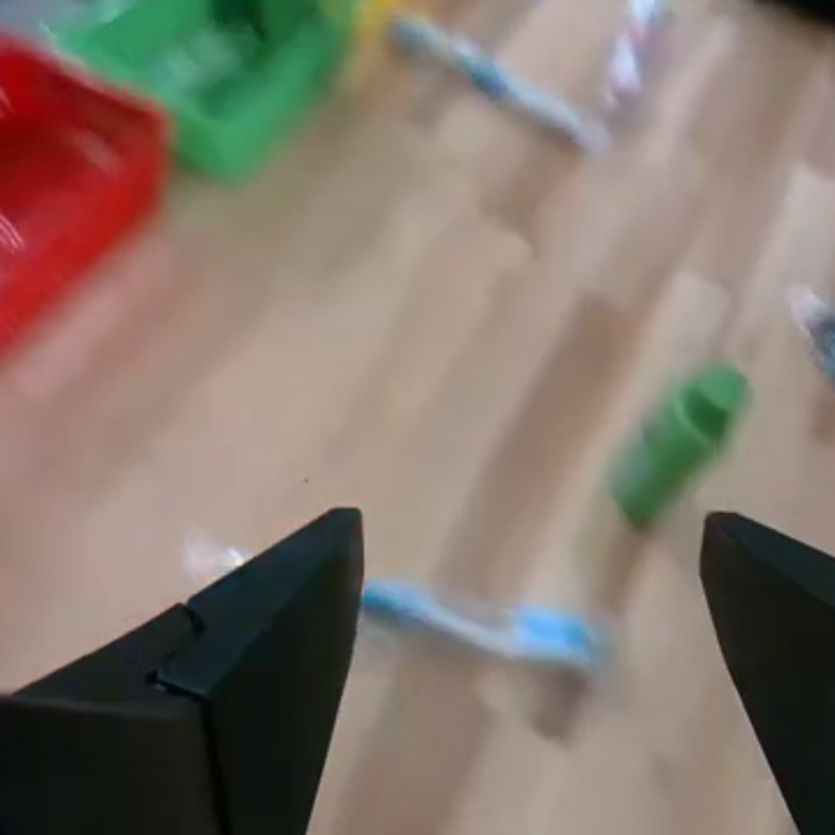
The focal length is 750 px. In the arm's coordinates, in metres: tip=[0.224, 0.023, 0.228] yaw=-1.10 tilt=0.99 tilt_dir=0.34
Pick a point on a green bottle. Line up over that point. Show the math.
Green bottle: at (676, 444)
Where the gripper would land: (371, 809)
Offset right in the image ~ 0.106 m
Offset up in the image ~ 0.126 m
Image right, in the arm's axes = (cos(yaw), sin(yaw)) = (cos(-1.10), sin(-1.10)) = (0.454, -0.891)
Image up, in the arm's axes = (-sin(yaw), cos(yaw)) = (0.891, 0.454)
Move = offset right * image right + offset up * image up = 0.106 * (0.454, -0.891) + 0.126 * (0.891, 0.454) = (0.160, -0.037) m
Goal = tip + move = (0.224, 0.023) + (0.160, -0.037) = (0.384, -0.014) m
Length of the move = sqrt(0.160**2 + (-0.037)**2) = 0.164 m
Lined up already (within 0.02 m)? 0.164 >= 0.02, so no
